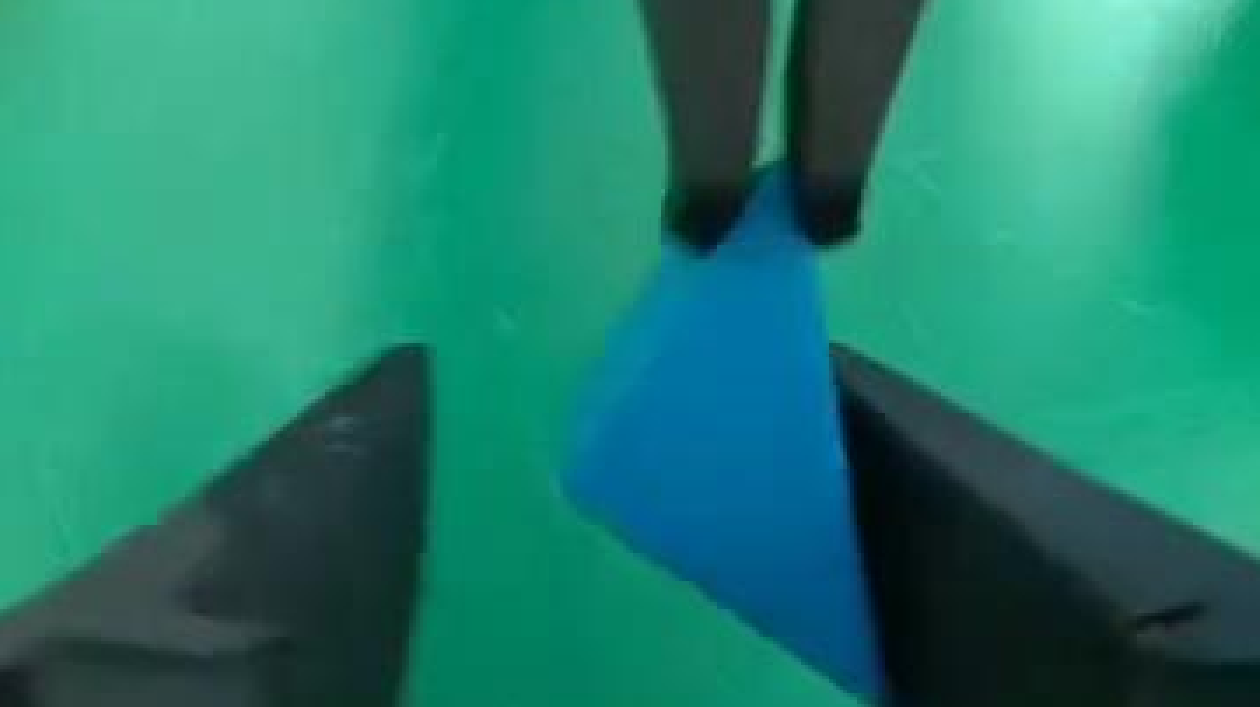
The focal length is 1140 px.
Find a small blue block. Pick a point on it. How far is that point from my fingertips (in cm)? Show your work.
Where the fingertips would meet: pixel (608, 409), depth ~ 11.0 cm
Small blue block: pixel (722, 432), depth ~ 8.4 cm
Forward = object depth - fingertip depth = 8.4 - 11.0 = -2.6 cm
Right of the fingertips ~ 0.6 cm
Down from the fingertips ~ -0.3 cm
Straight-line distance = sqrt(forward**2 + right**2 + down**2) = sqrt((-2.6)**2 + 0.6**2 + (-0.3)**2) = 2.7 cm
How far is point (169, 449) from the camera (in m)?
0.152
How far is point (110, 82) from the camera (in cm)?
20.1
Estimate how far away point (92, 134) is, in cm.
19.1
